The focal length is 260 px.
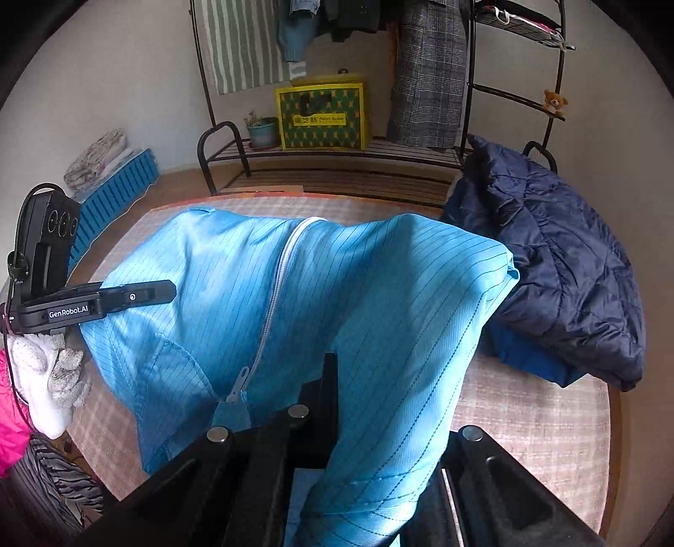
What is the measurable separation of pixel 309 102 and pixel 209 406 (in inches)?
37.56

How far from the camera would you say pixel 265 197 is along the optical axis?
0.531 metres

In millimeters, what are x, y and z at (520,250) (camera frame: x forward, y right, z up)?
(183, 155, 37)

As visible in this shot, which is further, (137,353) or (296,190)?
(296,190)

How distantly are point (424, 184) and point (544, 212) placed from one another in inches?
38.86

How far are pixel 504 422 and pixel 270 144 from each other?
1.189 m

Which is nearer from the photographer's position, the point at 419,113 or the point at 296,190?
the point at 419,113

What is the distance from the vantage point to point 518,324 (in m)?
0.196

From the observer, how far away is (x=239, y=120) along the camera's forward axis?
4.006 feet

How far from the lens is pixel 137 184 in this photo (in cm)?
147.5

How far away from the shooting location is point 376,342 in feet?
0.312

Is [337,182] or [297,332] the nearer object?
[297,332]

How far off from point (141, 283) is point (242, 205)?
418 mm

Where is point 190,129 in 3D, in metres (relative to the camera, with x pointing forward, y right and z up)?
(1.341, -1.062, 1.163)

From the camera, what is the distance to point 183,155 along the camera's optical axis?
1534mm

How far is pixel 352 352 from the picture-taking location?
102mm

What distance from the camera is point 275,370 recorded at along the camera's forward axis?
0.497ft

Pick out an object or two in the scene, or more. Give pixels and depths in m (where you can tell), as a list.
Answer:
- navy quilted jacket (556, 261): 0.173 m
- metal rack (337, 151): 0.882 m
- garment (379, 294)
- yellow-green box (322, 115): 0.766 m
- plant pot (261, 130): 0.904 m
